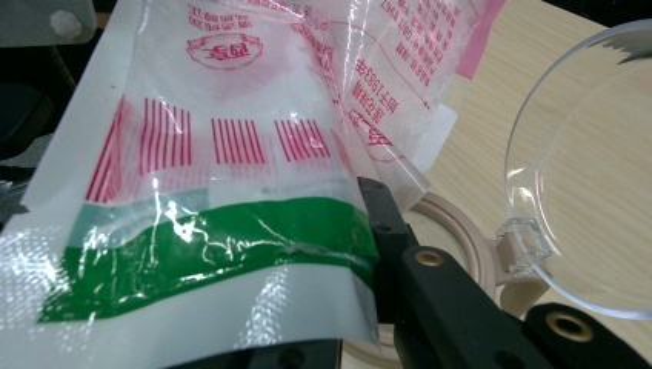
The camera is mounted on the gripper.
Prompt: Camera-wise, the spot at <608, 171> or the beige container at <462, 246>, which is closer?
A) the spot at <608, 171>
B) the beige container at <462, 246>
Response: B)

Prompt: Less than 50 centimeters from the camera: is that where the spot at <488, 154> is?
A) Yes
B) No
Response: A)

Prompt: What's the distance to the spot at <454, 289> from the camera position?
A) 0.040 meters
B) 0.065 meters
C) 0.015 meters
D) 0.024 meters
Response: B)

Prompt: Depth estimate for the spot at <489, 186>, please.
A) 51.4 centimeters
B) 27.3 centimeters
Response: B)

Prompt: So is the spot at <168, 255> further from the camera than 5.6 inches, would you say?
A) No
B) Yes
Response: A)

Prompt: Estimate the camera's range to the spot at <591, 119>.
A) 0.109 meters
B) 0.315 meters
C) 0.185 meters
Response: B)

